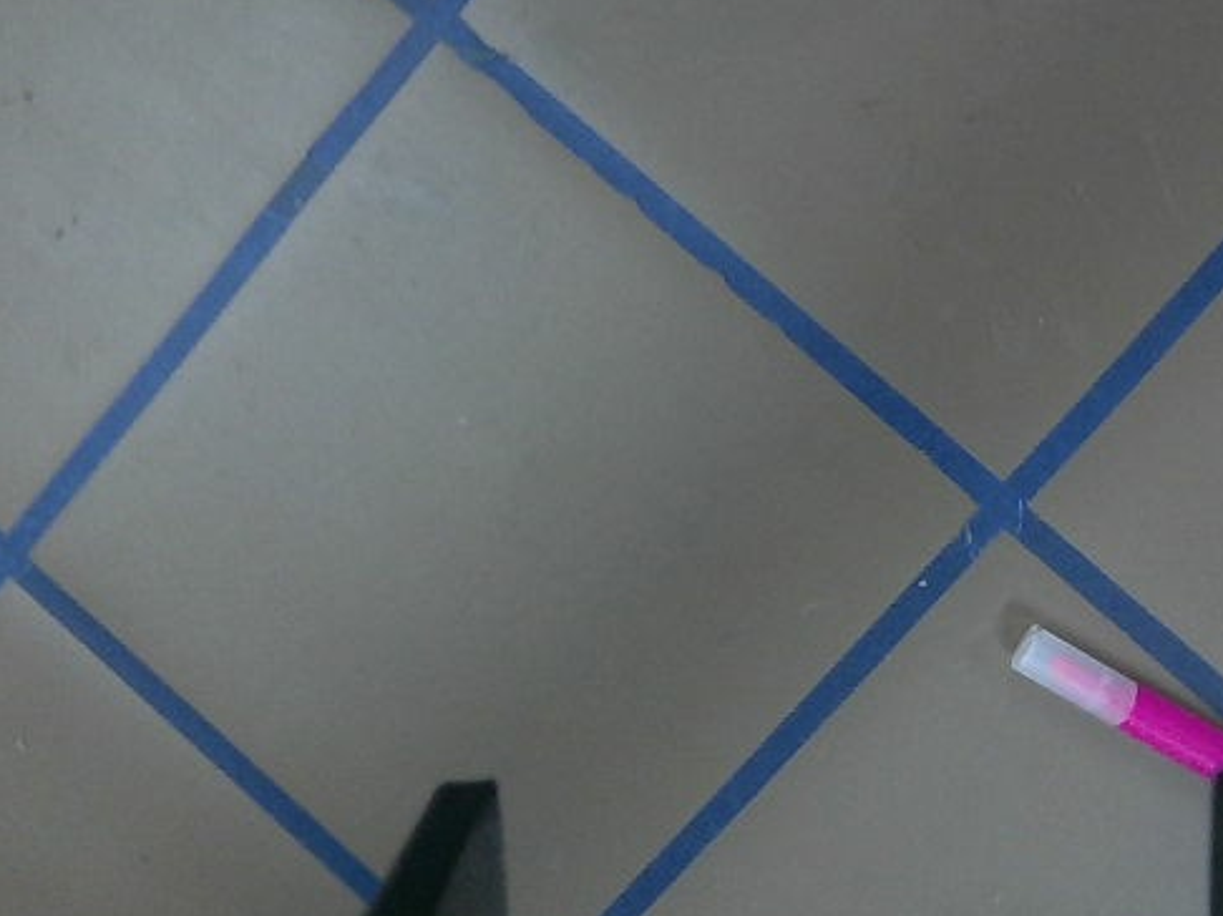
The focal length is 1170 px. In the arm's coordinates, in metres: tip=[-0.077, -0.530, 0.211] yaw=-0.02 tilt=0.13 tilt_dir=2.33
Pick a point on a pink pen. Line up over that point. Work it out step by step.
Pink pen: pixel (1211, 748)
Going straight down, the gripper lands at: (865, 549)
Error right in the image ≈ 0.105 m
Error up in the image ≈ -0.060 m
Image right, in the arm's axes = (cos(yaw), sin(yaw)) = (cos(-0.02), sin(-0.02)) = (1.000, -0.020)
Image up, in the arm's axes = (-sin(yaw), cos(yaw)) = (0.020, 1.000)
Move = error right × image right + error up × image up = 0.105 × (1.000, -0.020) + (-0.060) × (0.020, 1.000) = (0.104, -0.062) m
New position = tip + move = (-0.077, -0.530) + (0.104, -0.062) = (0.027, -0.592) m
Length of the move = √(0.104² + (-0.062)²) = 0.121 m
Lined up before the move (within 0.02 m)? 0.121 ≥ 0.02, so no
